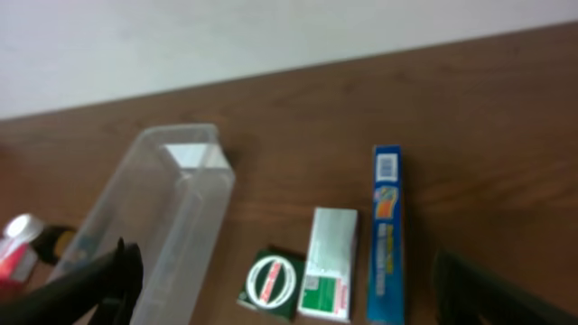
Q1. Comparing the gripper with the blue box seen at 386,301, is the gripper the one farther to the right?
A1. No.

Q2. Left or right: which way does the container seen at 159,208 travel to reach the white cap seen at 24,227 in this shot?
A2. left

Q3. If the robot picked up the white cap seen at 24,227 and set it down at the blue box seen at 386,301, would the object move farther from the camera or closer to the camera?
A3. closer

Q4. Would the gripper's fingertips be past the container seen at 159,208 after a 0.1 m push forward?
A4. No.

